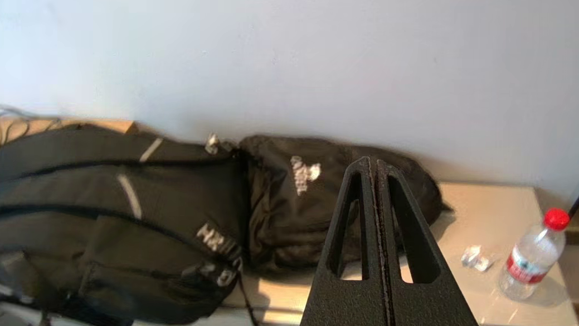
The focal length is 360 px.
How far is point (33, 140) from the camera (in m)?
0.611
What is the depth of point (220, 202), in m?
0.635
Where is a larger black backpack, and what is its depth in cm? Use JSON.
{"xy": [118, 207], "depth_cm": 52.8}
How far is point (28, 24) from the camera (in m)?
0.676
